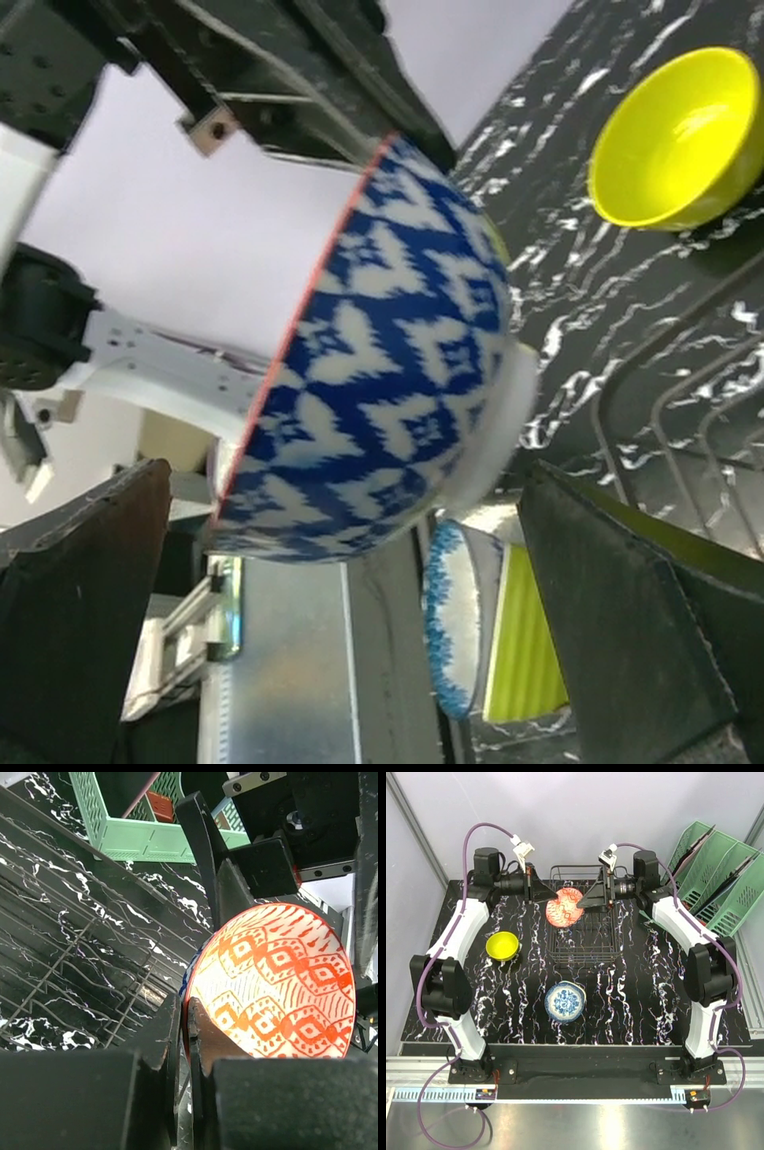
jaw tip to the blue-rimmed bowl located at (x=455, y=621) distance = 32.2cm
